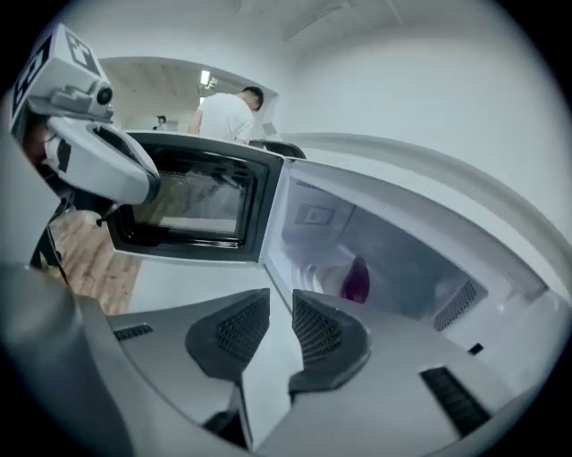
- please estimate depth for the eggplant at (x=356, y=278)
No need to be exact.
- Looks like 26cm.
- Depth estimate for point (x=382, y=157), please. No need to be exact.
- I'd say 95cm.
- the depth at point (x=286, y=138)? No need to be exact.
- Around 206cm.
- how far apart point (x=310, y=149) and the eggplant at (x=356, y=278)
No need to be exact.
- It comes to 181cm.
- Range to point (x=323, y=226)? No need to be exact.
- Estimated at 41cm.
- Depth to point (x=401, y=287), please. No need to be exact.
- 27cm from the camera.
- Quick one: depth of point (x=302, y=114)? No need to be exact.
- The camera is 160cm from point (x=302, y=114).
- What is the distance between the camera and point (x=385, y=265)? No need to be exact.
- That's 32cm.
